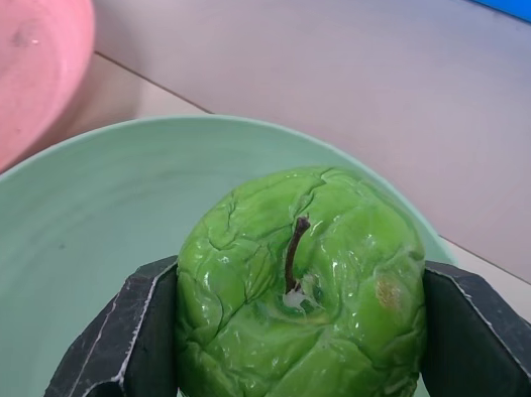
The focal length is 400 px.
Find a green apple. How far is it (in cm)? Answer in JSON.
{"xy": [301, 323], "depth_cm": 7.5}
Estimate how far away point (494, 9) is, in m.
0.26
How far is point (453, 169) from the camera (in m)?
0.19
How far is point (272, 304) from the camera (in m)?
0.08
